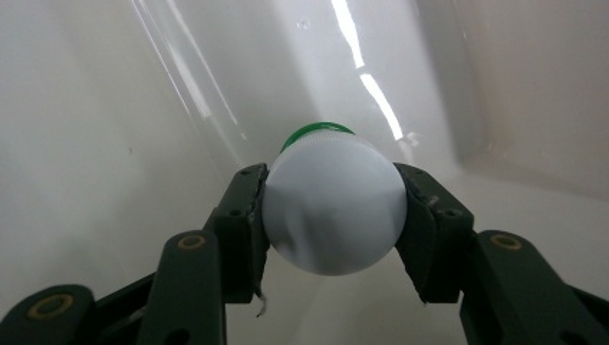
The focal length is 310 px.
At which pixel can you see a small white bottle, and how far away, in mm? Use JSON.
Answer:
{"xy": [333, 213], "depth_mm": 87}

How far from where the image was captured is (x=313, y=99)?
16.6 cm

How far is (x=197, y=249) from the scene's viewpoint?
0.07m

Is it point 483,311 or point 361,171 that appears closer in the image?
point 483,311

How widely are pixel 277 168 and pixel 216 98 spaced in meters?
0.10

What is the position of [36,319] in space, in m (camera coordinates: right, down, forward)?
(-0.044, 0.024, 0.051)

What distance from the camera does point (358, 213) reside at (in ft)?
0.28

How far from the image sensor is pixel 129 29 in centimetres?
15.4

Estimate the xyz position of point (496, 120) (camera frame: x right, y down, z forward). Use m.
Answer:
(0.103, -0.028, 0.166)

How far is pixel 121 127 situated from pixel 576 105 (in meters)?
0.21

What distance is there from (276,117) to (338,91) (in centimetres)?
3.6

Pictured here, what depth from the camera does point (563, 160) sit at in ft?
0.46

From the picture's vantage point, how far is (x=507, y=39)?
15.0 centimetres

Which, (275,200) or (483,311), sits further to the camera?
(275,200)

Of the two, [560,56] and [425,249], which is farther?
[560,56]

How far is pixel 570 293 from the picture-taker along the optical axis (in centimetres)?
5.6

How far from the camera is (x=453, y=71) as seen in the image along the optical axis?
16.4 centimetres

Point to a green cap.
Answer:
(300, 131)

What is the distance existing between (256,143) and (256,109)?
0.70 inches
